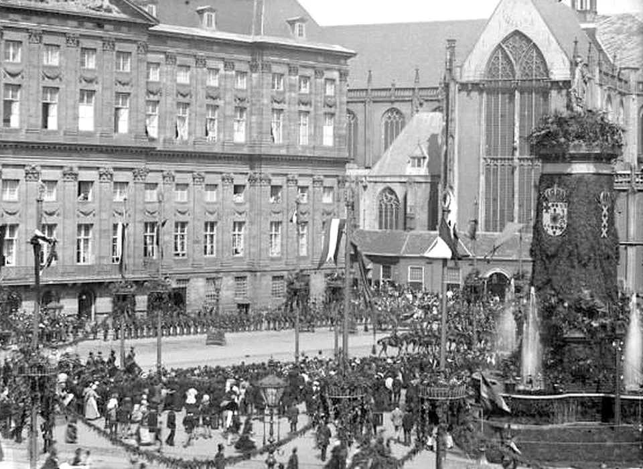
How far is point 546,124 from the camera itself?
58.3 metres

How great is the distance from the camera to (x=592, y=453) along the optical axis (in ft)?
166

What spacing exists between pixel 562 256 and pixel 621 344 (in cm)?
470

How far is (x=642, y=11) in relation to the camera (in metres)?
42.1

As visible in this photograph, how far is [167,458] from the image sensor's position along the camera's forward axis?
156ft

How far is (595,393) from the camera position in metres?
54.4

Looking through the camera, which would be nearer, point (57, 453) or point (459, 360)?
point (57, 453)

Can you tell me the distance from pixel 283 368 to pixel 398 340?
12.2 m

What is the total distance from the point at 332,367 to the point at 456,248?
15145mm

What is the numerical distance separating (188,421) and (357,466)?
1091 cm

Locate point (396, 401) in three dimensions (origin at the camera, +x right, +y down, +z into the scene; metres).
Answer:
(2.42, 5.36, 59.25)

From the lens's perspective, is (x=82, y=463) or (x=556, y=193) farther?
(x=556, y=193)

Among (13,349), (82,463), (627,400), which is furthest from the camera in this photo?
(13,349)

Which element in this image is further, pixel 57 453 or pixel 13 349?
pixel 13 349

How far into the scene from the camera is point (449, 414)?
139 ft

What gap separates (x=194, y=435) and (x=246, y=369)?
955 centimetres

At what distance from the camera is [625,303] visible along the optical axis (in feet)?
208

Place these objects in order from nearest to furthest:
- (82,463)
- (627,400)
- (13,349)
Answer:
(82,463) < (627,400) < (13,349)

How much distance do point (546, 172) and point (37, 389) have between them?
1917 cm

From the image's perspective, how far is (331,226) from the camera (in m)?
57.1

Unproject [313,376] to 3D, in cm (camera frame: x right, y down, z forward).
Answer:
(-25, 466, 6072)

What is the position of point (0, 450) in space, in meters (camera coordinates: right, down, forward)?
(-8.33, 5.61, 47.94)

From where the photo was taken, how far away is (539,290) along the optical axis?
5819 cm
